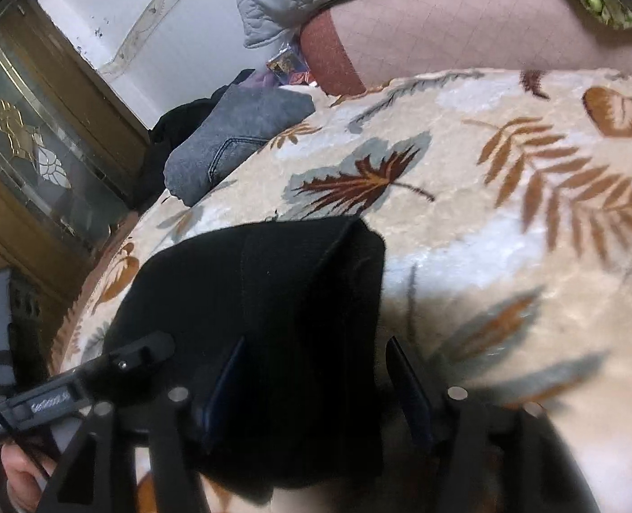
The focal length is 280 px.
the depth at point [217, 184] (cm)? No need to be exact. Leave out the unit.
Answer:
38
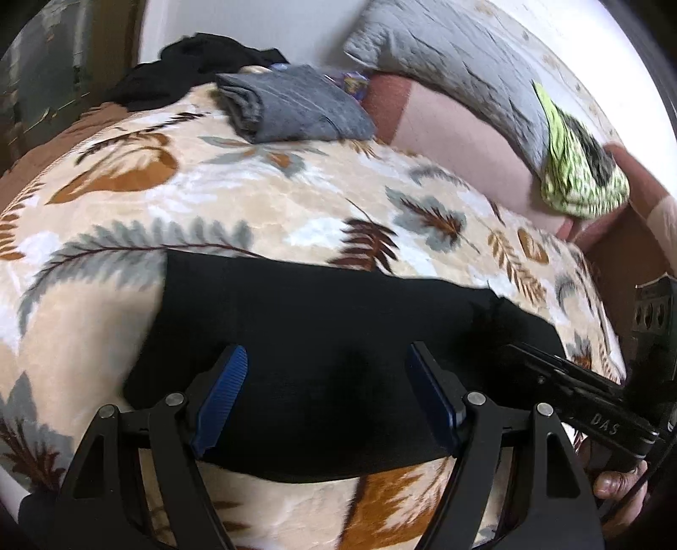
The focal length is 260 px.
the depth at point [149, 137] (cm)? No need to be exact. Leave out the unit.
Answer:
22
